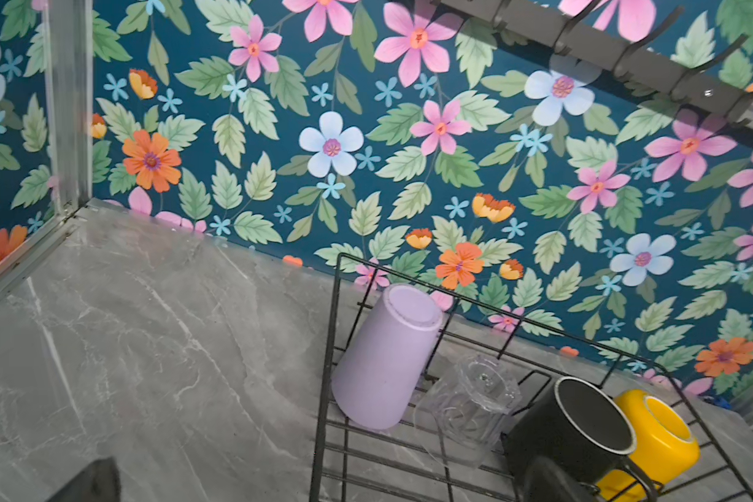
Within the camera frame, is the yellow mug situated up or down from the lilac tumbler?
Down
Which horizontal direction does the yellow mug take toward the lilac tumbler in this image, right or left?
Left
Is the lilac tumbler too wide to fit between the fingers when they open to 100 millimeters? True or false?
False
